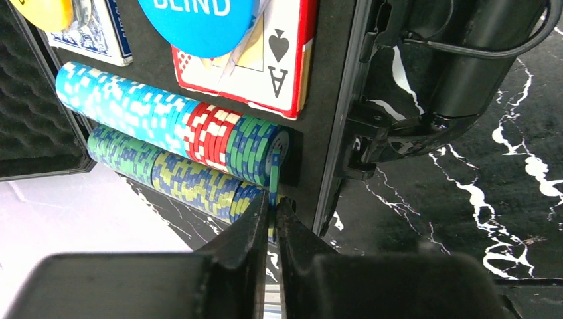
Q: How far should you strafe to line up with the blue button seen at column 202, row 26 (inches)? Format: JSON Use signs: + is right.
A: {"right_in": -0.9}
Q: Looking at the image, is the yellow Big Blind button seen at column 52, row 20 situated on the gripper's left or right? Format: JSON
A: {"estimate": "left"}
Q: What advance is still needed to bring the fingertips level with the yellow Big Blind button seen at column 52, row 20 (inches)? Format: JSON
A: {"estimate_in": 2.4}
